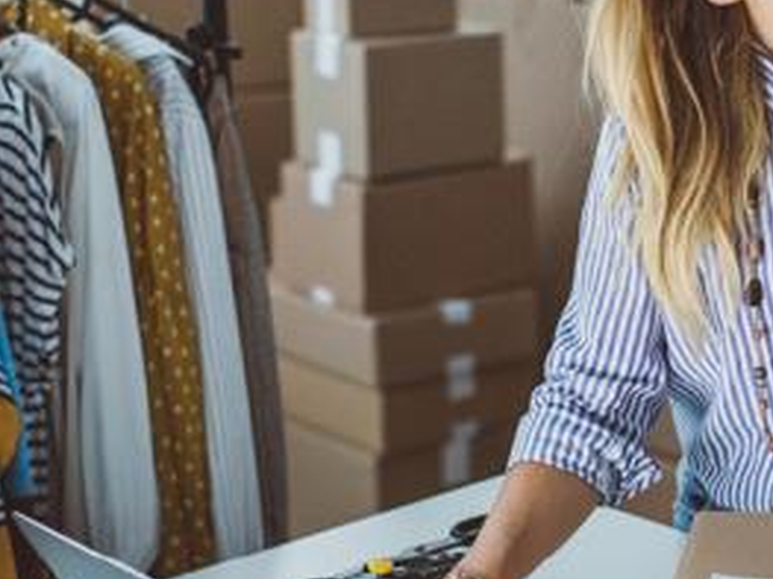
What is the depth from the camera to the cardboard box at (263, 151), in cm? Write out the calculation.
Edge pixels: (263, 89), (263, 213)
True size across the line of sight ≈ 22.3 cm
Size in the image = 213 − 89 = 124 px
Focal length ≈ 2290 px
Depth = focal length × true size ÷ size in the image = 2290 × 22.3 ÷ 124 = 411.8 cm
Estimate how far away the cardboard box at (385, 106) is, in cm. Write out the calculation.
Edge pixels: (292, 106), (504, 106)
True size across the line of sight ≈ 34.2 cm
Size in the image = 504 − 292 = 212 px
Depth = focal length × true size ÷ size in the image = 2290 × 34.2 ÷ 212 = 369.4 cm
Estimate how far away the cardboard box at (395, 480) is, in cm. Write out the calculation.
Edge pixels: (286, 463), (505, 465)
True size across the line of sight ≈ 36.5 cm
Size in the image = √((505 − 286)² + (465 − 463)²) = 219 px
Depth = focal length × true size ÷ size in the image = 2290 × 36.5 ÷ 219 = 381.7 cm
